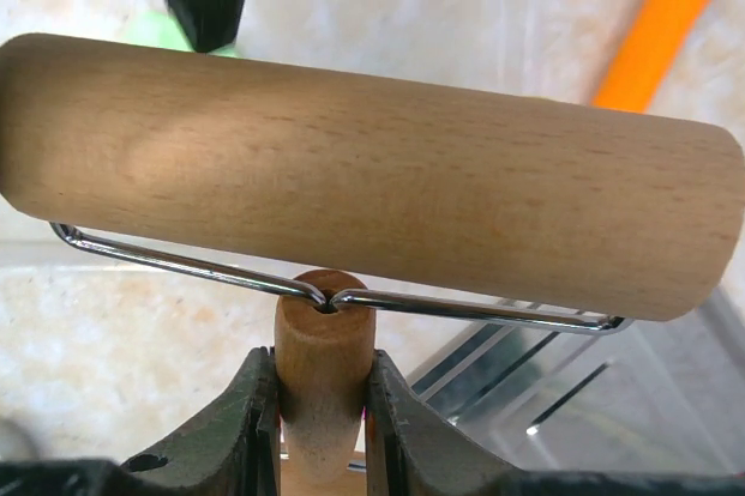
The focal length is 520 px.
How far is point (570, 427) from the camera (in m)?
0.38
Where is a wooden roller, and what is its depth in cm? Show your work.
Location: (359, 180)
Opposite edges: (344, 268), (373, 76)
Apparent size = √((373 − 344)² + (268 − 76)²) = 194 px
Actual size ≈ 2.6 cm
Distance from the camera = focal length × actual size ÷ apparent size = 520 × 2.6 ÷ 194 = 7.0 cm
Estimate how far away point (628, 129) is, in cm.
6.6
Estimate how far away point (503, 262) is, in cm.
6.8
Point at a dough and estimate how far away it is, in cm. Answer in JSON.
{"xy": [145, 29], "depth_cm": 32.3}
